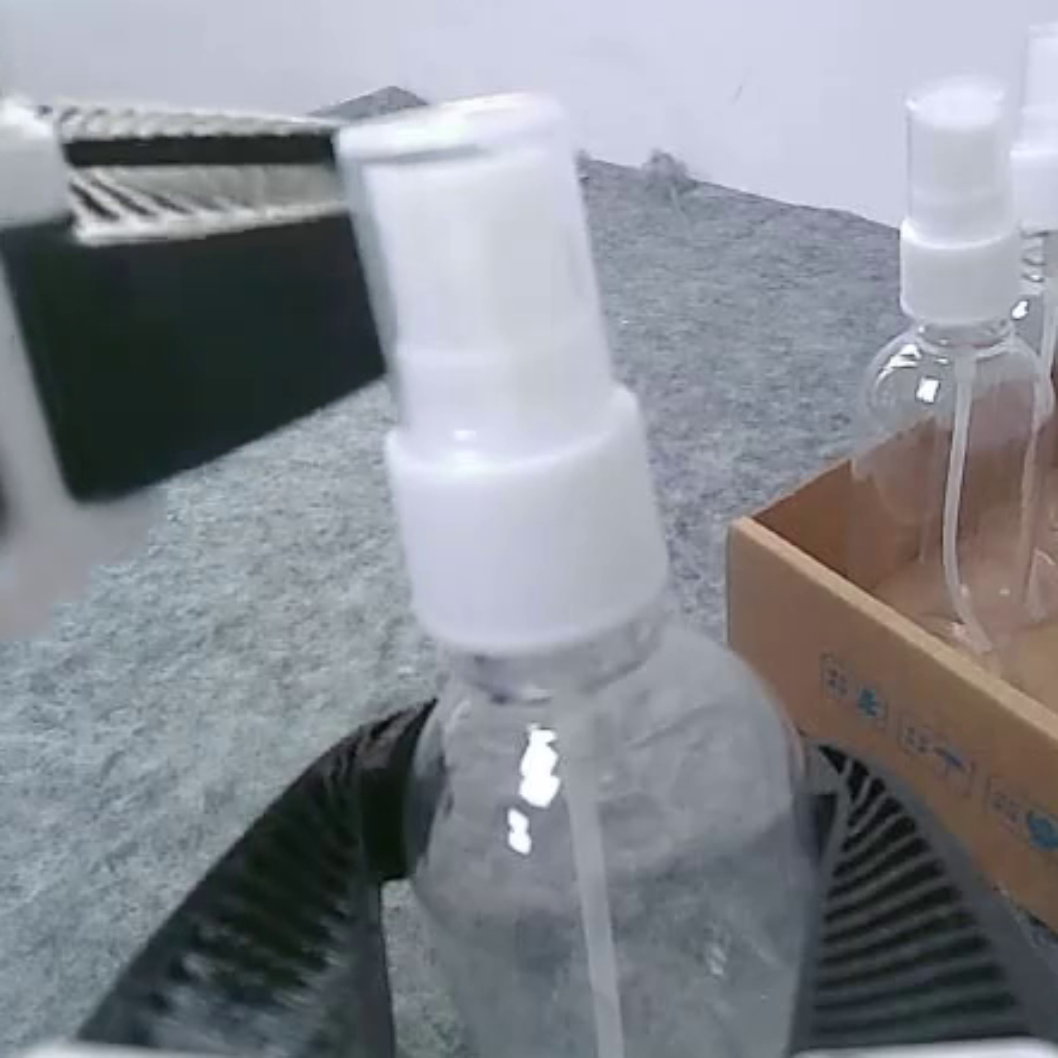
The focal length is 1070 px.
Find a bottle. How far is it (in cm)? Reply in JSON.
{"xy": [953, 420], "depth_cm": 23.9}
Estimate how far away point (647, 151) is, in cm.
59.8
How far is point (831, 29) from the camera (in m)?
0.490
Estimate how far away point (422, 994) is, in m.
0.223
